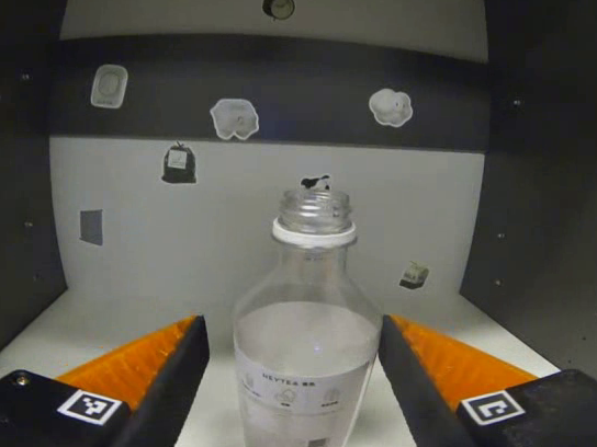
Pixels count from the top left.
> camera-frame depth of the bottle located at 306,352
~120 millimetres.
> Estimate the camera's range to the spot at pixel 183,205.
~342 millimetres.
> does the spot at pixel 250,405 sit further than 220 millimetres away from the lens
No.
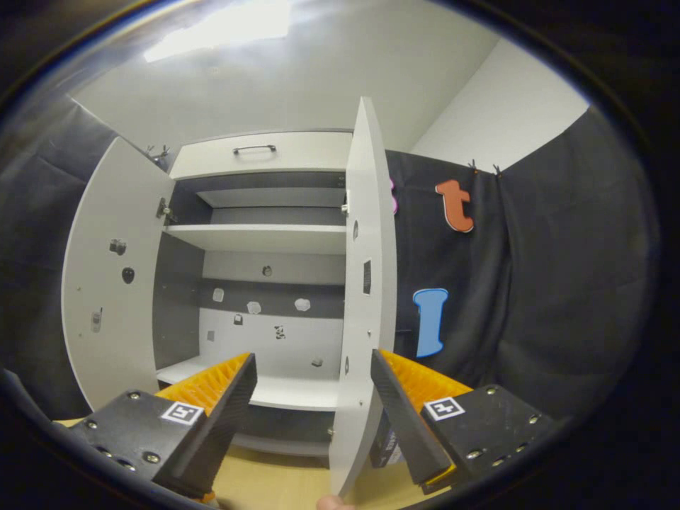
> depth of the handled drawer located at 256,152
~533 millimetres.
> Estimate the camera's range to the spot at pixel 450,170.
~1062 millimetres.
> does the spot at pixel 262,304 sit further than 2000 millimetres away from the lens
No.
